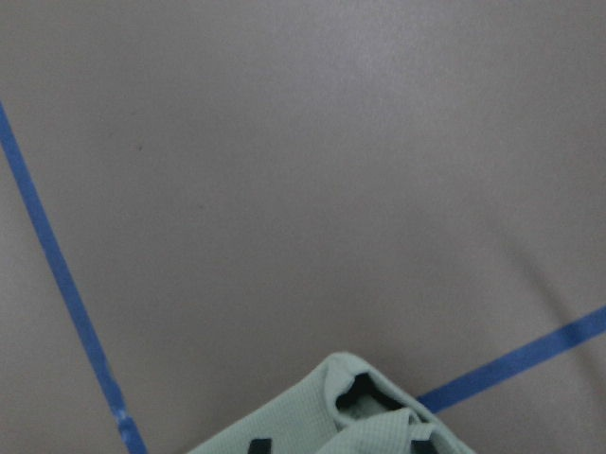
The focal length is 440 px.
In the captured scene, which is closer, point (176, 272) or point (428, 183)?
point (428, 183)

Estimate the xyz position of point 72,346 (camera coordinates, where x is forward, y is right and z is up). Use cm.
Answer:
(23.9, -12.7, -6.6)

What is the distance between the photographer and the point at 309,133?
22.7cm

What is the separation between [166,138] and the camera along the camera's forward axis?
24.3 centimetres

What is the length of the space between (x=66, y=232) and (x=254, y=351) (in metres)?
0.128

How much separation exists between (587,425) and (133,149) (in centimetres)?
26.1

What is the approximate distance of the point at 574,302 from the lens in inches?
7.71

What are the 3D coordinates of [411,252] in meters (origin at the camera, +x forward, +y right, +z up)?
(0.209, 0.051, -0.013)

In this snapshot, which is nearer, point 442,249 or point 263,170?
point 442,249

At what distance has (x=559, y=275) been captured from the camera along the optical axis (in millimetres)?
198

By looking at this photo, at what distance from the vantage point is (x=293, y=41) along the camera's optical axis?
9.28 inches

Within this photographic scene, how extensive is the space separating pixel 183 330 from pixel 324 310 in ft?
0.246

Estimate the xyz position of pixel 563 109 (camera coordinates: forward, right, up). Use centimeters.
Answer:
(20.6, 12.2, 5.5)

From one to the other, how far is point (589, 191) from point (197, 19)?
221mm

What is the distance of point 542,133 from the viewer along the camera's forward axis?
206 millimetres

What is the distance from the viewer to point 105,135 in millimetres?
251

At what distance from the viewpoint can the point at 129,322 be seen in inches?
9.22

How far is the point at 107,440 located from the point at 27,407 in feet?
0.171

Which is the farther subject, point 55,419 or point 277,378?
point 55,419

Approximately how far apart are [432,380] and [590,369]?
0.224ft

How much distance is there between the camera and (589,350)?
0.192m
